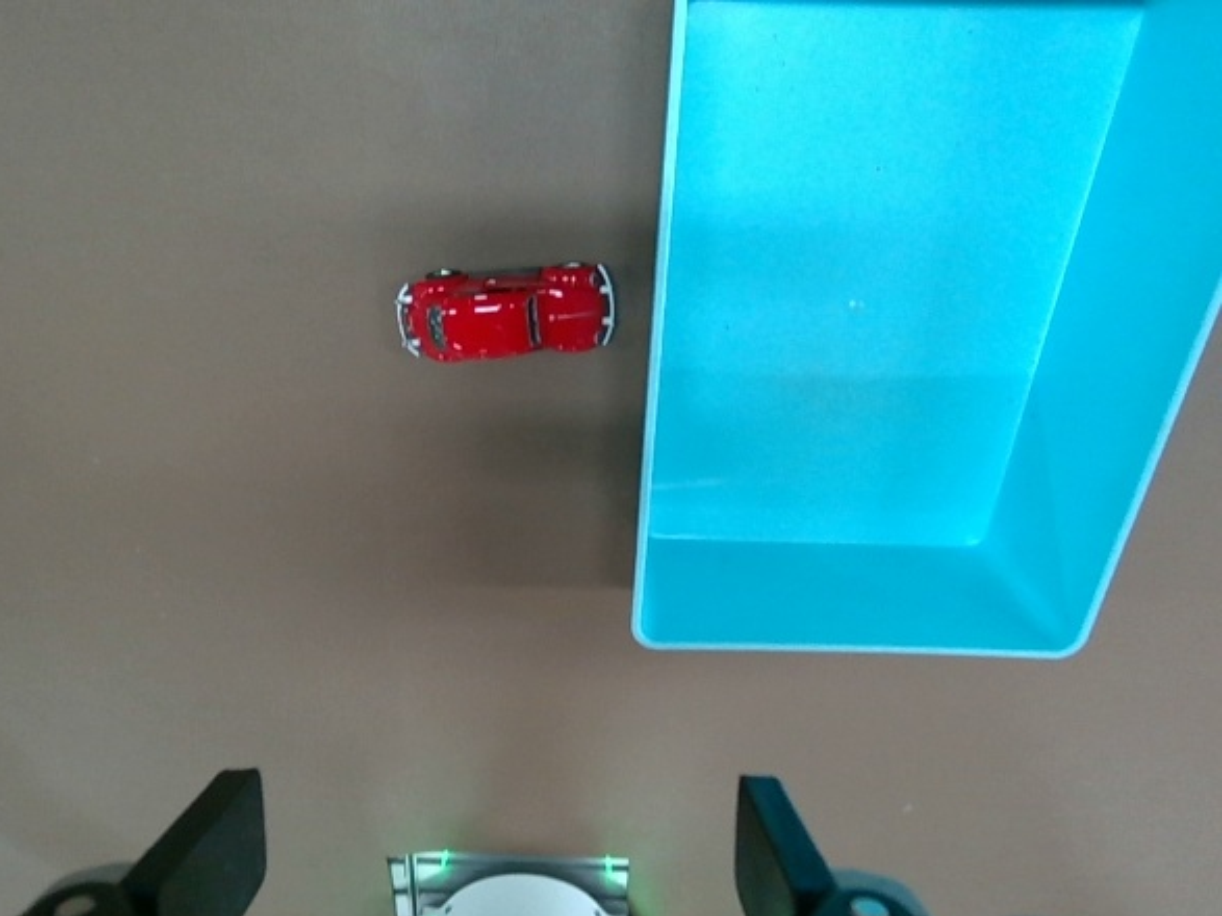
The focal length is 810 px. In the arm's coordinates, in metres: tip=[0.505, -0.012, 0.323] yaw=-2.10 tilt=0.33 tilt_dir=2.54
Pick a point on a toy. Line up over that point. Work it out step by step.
Toy: at (506, 315)
Spot straight below the gripper: (547, 359)
Error right in the picture: about -0.020 m
Error up in the picture: about 0.034 m
Picture right, in the arm's axes = (cos(yaw), sin(yaw)) = (cos(-2.10), sin(-2.10)) = (-0.505, -0.863)
Picture up, in the arm's axes = (-sin(yaw), cos(yaw)) = (0.863, -0.505)
Move = error right * picture right + error up * picture up = -0.020 * (-0.505, -0.863) + 0.034 * (0.863, -0.505) = (0.039, 0.000) m
Target = tip + move = (0.505, -0.012) + (0.039, 0.000) = (0.544, -0.012) m
Distance to move = sqrt(0.039^2 + 0.000^2) = 0.039 m
Lined up before the move (within 0.02 m)? 0.039 >= 0.02, so no
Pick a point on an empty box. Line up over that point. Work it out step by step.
Empty box: at (889, 271)
Spot straight below the gripper: (547, 359)
Error right in the picture: about 0.187 m
Error up in the picture: about 0.049 m
Picture right, in the arm's axes = (cos(yaw), sin(yaw)) = (cos(-2.10), sin(-2.10)) = (-0.505, -0.863)
Picture up, in the arm's axes = (-sin(yaw), cos(yaw)) = (0.863, -0.505)
Move = error right * picture right + error up * picture up = 0.187 * (-0.505, -0.863) + 0.049 * (0.863, -0.505) = (-0.052, -0.186) m
Target = tip + move = (0.505, -0.012) + (-0.052, -0.186) = (0.453, -0.198) m
Distance to move = sqrt((-0.052)^2 + (-0.186)^2) = 0.193 m
Lined up before the move (within 0.02 m)? 0.193 >= 0.02, so no
